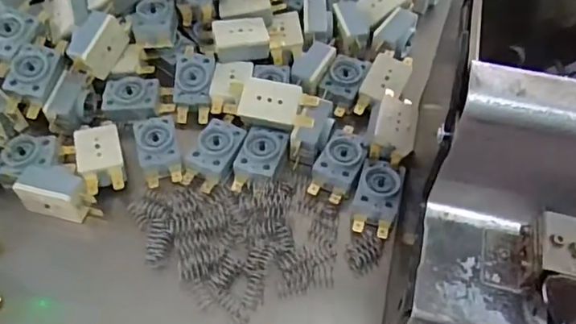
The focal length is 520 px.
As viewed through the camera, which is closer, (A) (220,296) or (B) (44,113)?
(A) (220,296)

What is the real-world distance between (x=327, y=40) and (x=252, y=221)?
0.155 meters

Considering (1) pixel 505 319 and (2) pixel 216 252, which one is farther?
(2) pixel 216 252

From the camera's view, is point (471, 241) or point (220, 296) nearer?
point (471, 241)

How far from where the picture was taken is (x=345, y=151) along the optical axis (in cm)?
32.9

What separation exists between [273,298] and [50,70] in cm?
20.8

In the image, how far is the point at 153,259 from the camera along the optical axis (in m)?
0.299

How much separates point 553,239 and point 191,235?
0.192 m

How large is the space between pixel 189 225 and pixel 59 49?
6.21 inches

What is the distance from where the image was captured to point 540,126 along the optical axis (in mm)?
188

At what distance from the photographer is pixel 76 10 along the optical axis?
364 millimetres

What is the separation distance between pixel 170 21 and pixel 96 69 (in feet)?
0.201

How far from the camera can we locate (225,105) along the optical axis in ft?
1.153

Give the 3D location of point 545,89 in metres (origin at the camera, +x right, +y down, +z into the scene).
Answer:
(0.094, -0.026, 0.191)

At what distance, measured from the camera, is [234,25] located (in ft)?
1.210

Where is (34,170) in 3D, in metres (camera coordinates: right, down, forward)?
(-0.154, 0.005, 0.317)

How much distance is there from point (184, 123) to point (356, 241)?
0.147 metres

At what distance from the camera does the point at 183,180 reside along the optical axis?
1.087 ft

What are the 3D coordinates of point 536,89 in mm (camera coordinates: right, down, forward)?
(91, -26, 191)

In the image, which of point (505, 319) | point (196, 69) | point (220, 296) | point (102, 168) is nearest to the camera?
point (505, 319)

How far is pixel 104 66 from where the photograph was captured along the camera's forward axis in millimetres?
359

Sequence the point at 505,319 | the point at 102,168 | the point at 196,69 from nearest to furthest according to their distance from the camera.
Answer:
the point at 505,319
the point at 102,168
the point at 196,69

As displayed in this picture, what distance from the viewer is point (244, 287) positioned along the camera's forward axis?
293 millimetres
